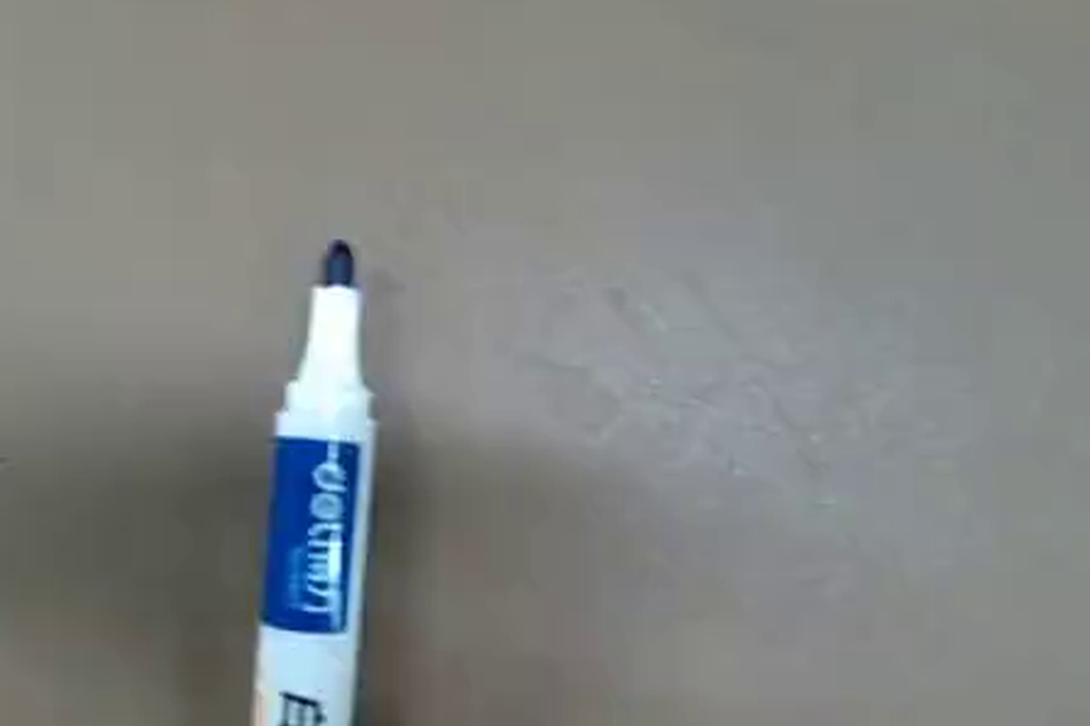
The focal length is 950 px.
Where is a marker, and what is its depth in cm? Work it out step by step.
Pixel: (306, 639)
Edges: (256, 669), (358, 677)
Apparent span = sqrt((358 - 256)^2 + (677 - 669)^2) = 102 px
Actual span: about 1.5 cm
Distance from the camera = focal length * actual span / apparent span = 950 * 1.5 / 102 = 14.0 cm
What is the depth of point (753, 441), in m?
0.146
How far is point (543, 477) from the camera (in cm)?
14.8
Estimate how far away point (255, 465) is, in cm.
15.1
